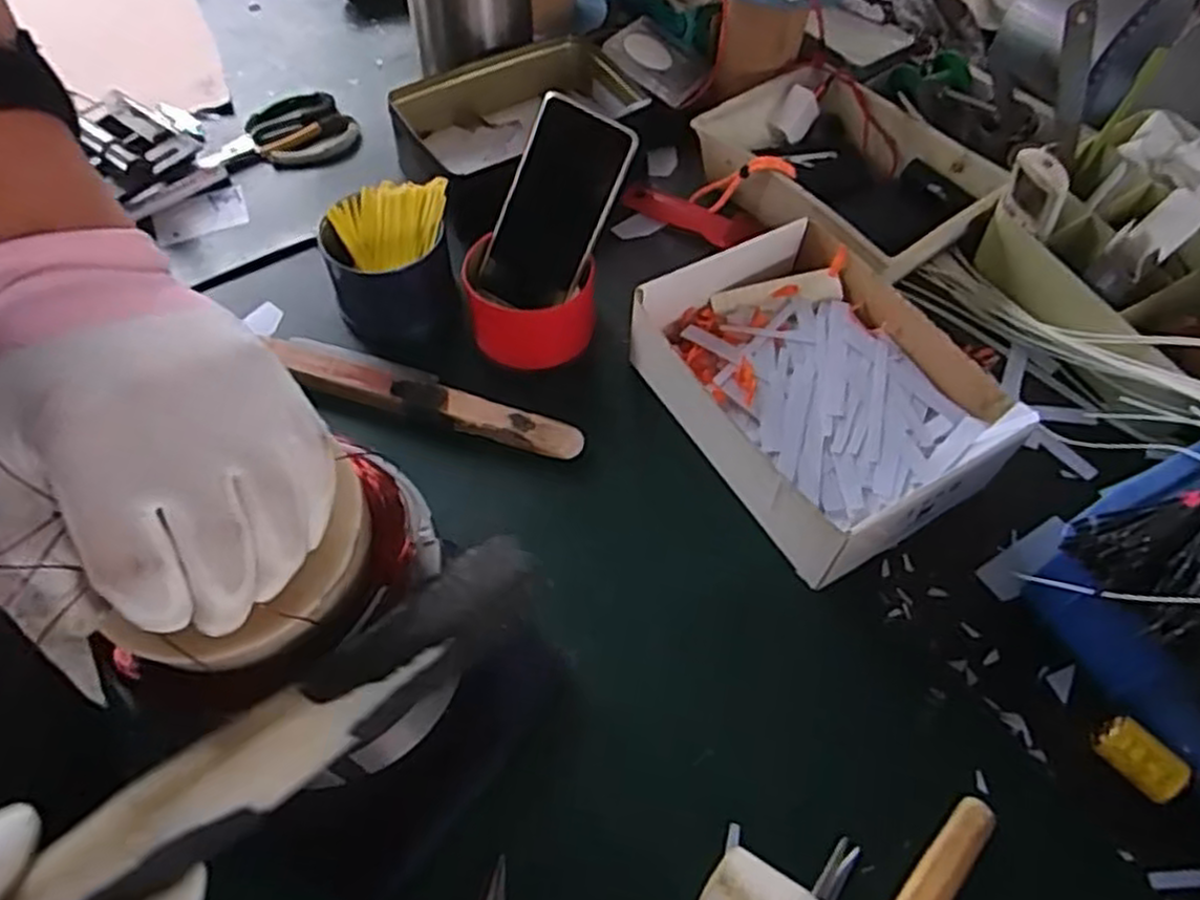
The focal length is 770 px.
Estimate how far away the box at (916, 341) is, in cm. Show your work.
Endpoints: (720, 251), (935, 520)
Physical size: about 25.8 cm
Size in the image = sqrt((935 - 720)^2 + (520 - 251)^2) = 344 px
Distance = focal length * physical size / size in the image = 770 * 25.8 / 344 = 57.8 cm
